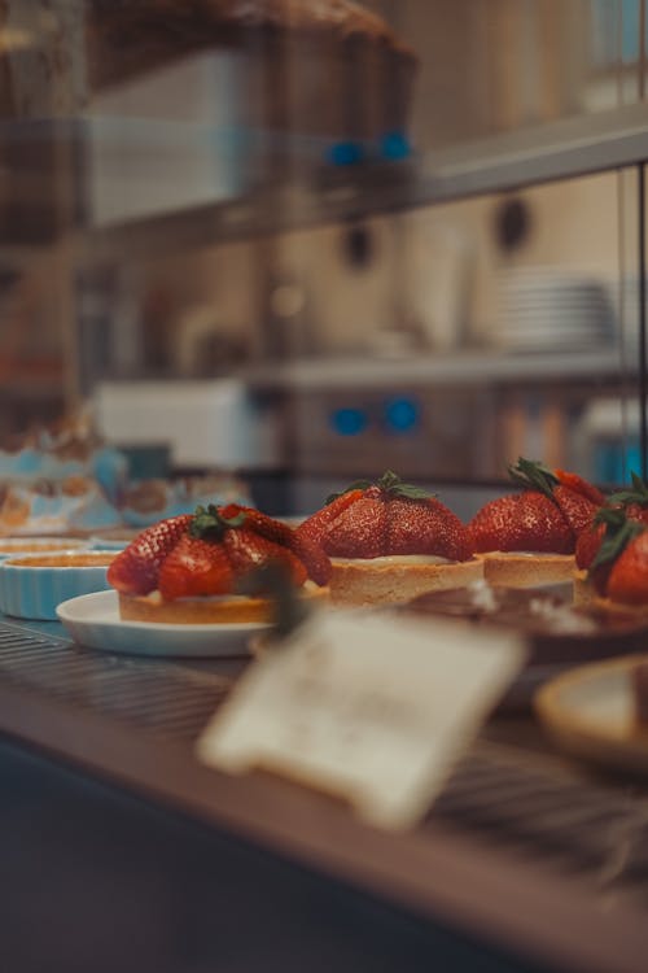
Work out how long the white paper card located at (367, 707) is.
102 millimeters.

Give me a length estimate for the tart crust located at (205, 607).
89 millimeters.

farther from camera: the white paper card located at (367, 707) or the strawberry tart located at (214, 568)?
The strawberry tart.

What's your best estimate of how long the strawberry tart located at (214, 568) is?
94 millimeters.

